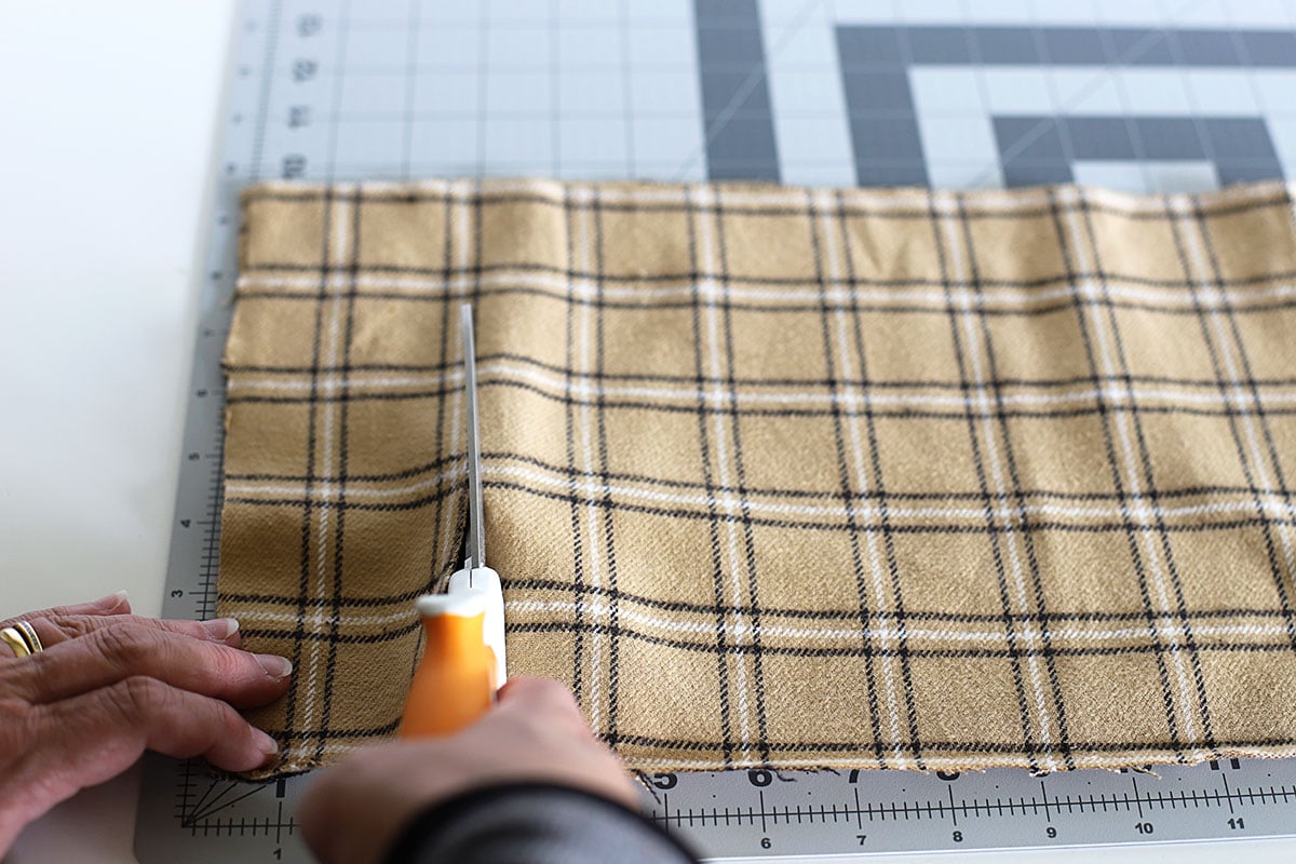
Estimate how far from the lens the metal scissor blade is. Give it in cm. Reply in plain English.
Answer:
It's about 42.7 cm away.
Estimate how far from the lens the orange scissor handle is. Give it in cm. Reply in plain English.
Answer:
It's about 37.5 cm away.
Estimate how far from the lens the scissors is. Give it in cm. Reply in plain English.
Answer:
It's about 38.1 cm away.
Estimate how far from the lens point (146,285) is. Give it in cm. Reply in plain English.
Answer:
It's about 51.2 cm away.
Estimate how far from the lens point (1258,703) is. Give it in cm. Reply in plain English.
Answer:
It's about 43.6 cm away.
